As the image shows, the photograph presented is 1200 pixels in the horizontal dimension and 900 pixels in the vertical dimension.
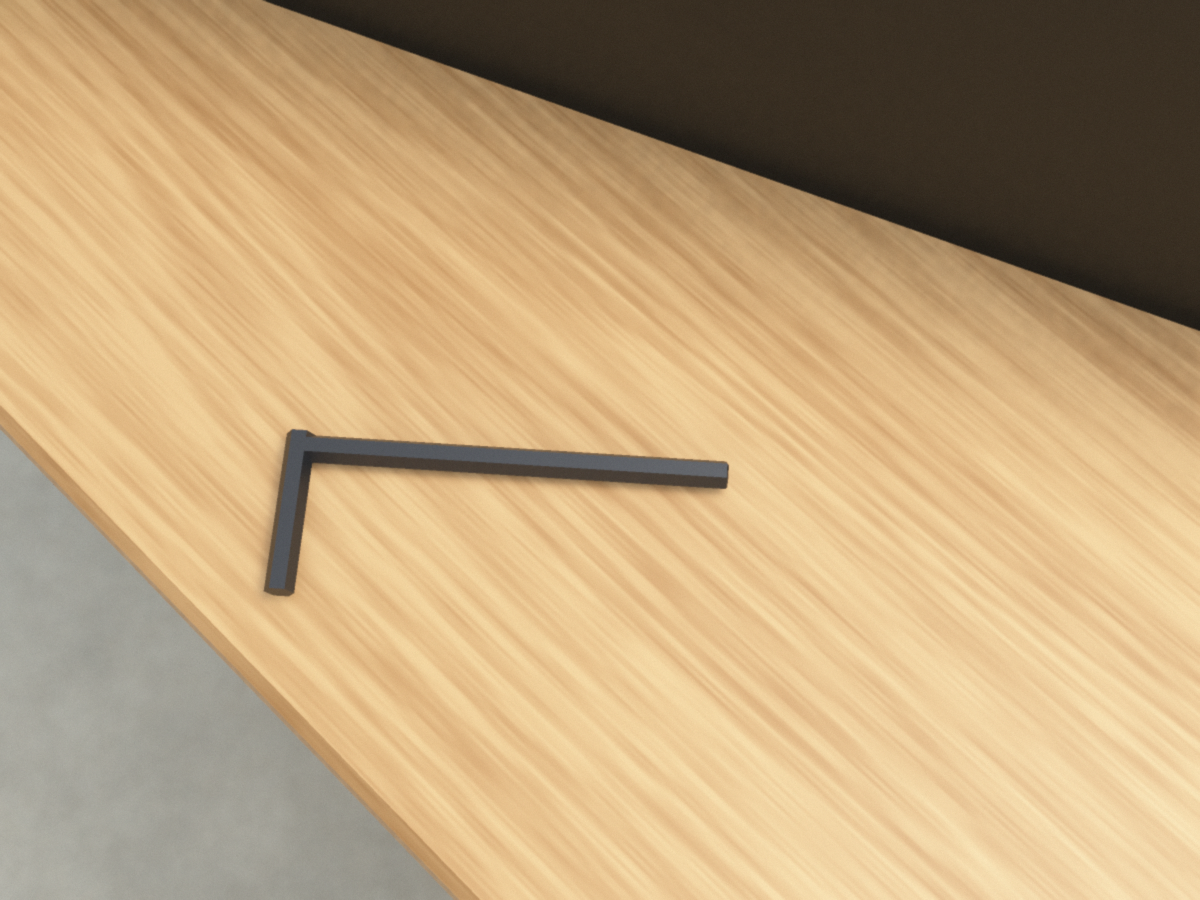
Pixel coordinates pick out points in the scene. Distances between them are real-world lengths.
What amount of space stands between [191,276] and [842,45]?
109 millimetres

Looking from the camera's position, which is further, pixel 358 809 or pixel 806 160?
pixel 358 809

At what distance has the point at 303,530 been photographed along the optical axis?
23.6 centimetres

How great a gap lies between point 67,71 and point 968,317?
0.157 m

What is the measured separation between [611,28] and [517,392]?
0.191ft

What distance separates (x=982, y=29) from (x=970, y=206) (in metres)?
0.041

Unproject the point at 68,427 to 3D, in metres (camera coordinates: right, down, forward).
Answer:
(-0.083, -0.003, 0.242)

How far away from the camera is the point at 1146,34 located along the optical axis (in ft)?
0.649

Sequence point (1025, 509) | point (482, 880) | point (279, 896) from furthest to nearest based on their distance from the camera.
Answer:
point (279, 896), point (1025, 509), point (482, 880)

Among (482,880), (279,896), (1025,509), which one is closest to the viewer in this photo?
(482,880)

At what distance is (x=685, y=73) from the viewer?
243mm

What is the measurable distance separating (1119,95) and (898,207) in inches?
1.93

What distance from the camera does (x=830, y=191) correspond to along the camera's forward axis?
0.257m

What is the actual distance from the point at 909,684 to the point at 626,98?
0.343 ft

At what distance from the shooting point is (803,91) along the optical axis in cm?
23.6

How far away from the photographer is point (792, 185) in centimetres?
25.9

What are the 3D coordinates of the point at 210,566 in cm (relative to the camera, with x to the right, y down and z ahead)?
(-5.8, 1.8, 23.4)

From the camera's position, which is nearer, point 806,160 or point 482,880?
point 482,880

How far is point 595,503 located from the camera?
0.782 ft

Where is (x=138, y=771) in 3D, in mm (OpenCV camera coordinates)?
(-264, 184, 890)

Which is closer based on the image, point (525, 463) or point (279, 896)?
point (525, 463)

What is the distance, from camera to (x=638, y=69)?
24.7 centimetres

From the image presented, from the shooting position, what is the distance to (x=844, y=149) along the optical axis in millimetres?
245
